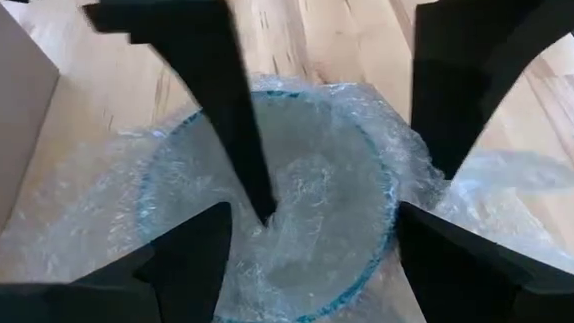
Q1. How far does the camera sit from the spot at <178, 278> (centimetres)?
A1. 6.5

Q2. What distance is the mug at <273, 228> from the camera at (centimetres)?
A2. 12.3

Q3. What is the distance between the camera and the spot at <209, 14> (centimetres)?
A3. 7.6

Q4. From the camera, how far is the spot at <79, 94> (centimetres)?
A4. 27.8

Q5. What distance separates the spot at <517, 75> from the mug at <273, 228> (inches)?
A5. 3.8

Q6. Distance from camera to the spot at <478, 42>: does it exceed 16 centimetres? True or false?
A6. False

